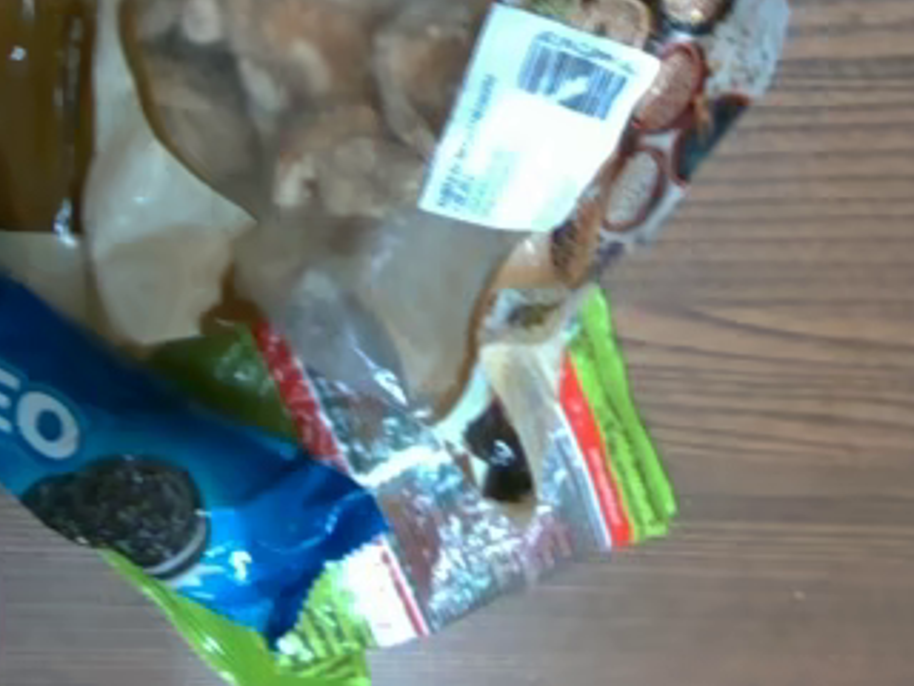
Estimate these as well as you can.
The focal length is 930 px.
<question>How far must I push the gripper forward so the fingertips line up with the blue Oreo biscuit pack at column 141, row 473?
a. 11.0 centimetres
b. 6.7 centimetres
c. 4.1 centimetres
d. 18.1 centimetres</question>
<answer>a</answer>
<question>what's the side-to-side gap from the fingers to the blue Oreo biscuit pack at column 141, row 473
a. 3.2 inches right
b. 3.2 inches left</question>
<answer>b</answer>
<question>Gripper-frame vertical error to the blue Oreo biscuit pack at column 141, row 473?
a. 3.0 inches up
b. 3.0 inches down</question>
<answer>b</answer>
